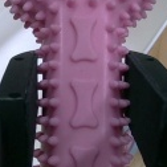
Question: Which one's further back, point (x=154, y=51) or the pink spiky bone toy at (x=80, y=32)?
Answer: I think point (x=154, y=51).

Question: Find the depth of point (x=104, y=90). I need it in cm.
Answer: Roughly 8 centimetres.

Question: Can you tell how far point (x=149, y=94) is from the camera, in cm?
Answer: Its depth is about 8 centimetres.

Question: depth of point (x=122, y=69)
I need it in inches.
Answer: Roughly 3 inches from the viewpoint.

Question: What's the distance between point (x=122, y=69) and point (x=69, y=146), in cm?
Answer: I get 3 centimetres.

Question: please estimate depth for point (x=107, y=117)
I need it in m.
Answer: Close to 0.08 metres.

